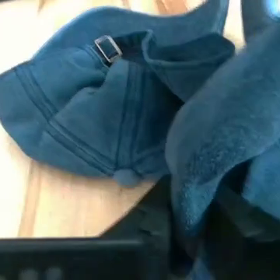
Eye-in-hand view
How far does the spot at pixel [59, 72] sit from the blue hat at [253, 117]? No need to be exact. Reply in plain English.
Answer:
The straight-line distance between the blue hat at [253, 117] and the spot at pixel [59, 72] is 179 mm.
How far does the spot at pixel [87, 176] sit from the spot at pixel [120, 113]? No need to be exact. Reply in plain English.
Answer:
The straight-line distance between the spot at pixel [120, 113] and the spot at pixel [87, 176] is 50 mm.
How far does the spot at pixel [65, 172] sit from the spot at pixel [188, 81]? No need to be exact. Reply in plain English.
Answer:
The straight-line distance between the spot at pixel [188, 81] and the spot at pixel [65, 172] is 109 mm.
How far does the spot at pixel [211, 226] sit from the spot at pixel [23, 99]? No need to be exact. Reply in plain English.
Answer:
The straight-line distance between the spot at pixel [23, 99] and the spot at pixel [211, 226] is 184 mm.
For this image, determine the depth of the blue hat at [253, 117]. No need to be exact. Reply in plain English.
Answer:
The distance from the camera to the blue hat at [253, 117] is 77 mm.
